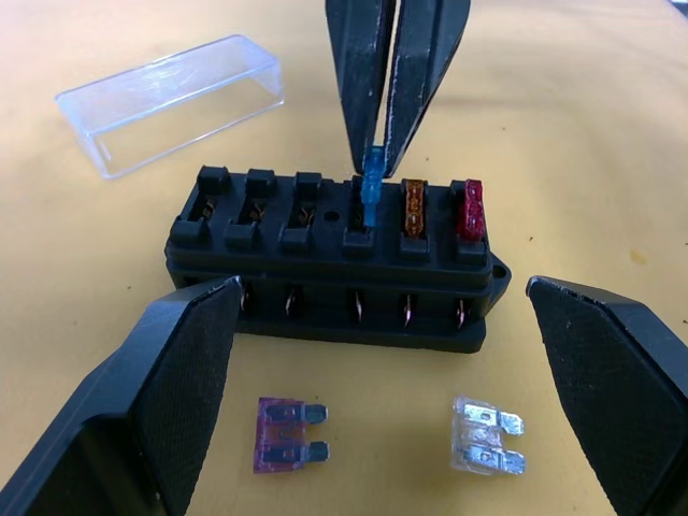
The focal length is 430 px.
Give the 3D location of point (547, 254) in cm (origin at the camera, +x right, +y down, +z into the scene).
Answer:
(7.7, -0.1, 16.2)

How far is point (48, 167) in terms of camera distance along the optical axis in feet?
0.61

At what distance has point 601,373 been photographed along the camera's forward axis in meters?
0.07

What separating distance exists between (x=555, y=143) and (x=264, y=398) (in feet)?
0.59

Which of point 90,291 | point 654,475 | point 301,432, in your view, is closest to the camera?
point 654,475

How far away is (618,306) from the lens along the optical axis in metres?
0.07

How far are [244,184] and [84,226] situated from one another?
0.07 meters

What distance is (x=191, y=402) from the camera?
0.07 m

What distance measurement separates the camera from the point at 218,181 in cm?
13.9

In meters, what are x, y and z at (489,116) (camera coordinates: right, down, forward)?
(0.074, -0.072, 0.219)

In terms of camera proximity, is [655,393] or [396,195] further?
[396,195]

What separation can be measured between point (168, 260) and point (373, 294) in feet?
0.21

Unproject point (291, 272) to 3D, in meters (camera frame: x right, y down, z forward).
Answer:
(-0.016, 0.005, 0.127)

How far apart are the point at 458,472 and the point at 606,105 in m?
0.21

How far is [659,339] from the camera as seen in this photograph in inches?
2.61

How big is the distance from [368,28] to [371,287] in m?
0.07

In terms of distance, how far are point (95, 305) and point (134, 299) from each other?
13mm

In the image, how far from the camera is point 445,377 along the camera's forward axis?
13.2cm

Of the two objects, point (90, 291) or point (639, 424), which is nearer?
point (639, 424)

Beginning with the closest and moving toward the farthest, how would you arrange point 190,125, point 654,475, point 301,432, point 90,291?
point 654,475 < point 301,432 < point 90,291 < point 190,125

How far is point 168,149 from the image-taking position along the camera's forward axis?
0.20 m

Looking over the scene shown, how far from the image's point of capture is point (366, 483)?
0.11 metres

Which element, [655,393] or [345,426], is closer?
[655,393]
